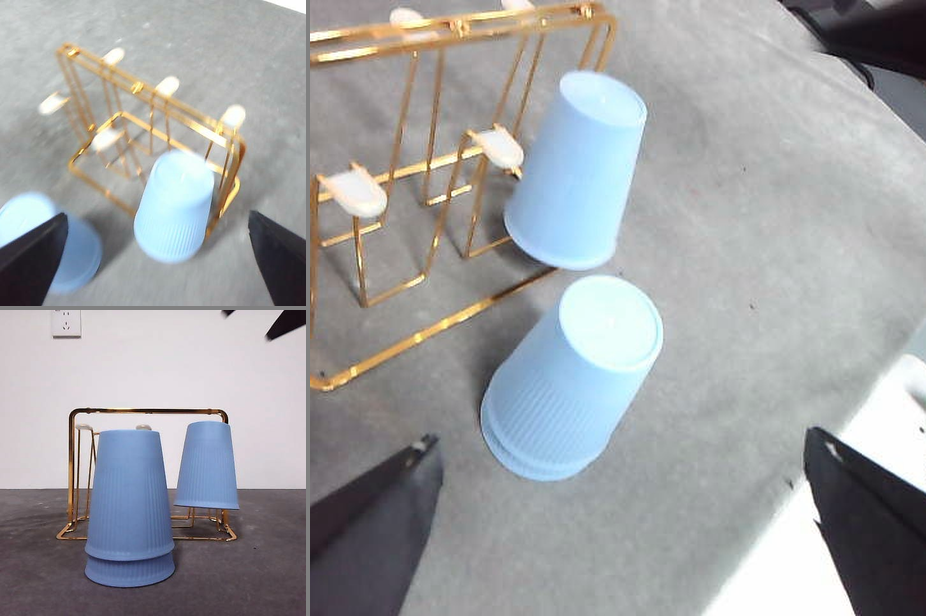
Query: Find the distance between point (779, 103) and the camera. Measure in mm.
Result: 744 mm
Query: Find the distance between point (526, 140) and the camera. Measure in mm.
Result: 525 mm
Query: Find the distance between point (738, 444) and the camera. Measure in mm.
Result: 439 mm
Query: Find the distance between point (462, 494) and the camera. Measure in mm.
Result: 344 mm
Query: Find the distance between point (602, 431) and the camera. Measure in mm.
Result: 327 mm
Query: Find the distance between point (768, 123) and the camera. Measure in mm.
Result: 706 mm
